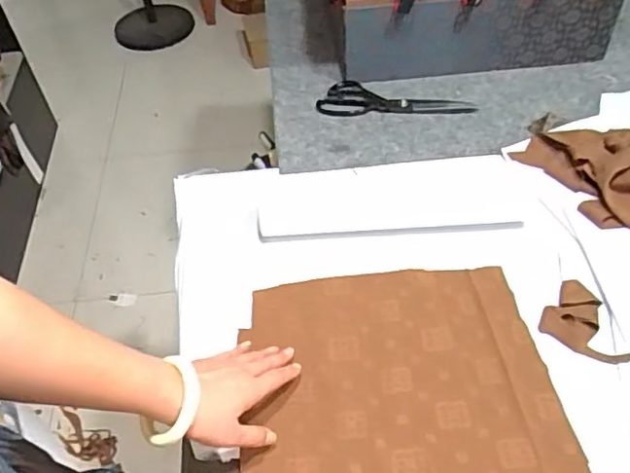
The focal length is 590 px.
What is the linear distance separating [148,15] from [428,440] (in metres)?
2.369

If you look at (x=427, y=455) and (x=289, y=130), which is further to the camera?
(x=289, y=130)

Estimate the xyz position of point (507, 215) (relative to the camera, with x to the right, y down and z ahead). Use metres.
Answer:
(0.269, -0.029, 0.833)

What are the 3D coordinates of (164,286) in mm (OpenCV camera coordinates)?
(-455, 152, 1789)

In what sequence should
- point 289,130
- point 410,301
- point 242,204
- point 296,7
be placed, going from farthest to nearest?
point 296,7 > point 289,130 > point 242,204 > point 410,301

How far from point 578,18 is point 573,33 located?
0.027 meters

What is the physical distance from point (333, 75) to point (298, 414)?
64.1 cm

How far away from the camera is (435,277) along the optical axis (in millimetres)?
783

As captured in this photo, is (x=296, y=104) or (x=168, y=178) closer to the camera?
(x=296, y=104)

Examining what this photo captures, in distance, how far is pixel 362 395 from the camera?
2.208 feet

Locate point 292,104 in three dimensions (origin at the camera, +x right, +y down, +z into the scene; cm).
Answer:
(-3.9, -22.5, 101.5)

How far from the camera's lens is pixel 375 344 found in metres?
0.716

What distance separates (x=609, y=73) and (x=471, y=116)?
278 mm

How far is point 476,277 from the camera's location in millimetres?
778

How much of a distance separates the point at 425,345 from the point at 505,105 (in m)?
0.480

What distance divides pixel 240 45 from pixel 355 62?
5.337 feet

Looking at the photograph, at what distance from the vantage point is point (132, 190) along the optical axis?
2080 millimetres

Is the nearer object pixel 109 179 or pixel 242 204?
pixel 242 204

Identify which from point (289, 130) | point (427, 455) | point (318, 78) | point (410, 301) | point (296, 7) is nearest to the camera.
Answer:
point (427, 455)

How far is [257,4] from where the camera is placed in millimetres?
2779

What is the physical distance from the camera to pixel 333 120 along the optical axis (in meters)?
0.987

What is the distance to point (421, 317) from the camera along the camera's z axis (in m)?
0.741

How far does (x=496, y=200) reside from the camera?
2.803ft
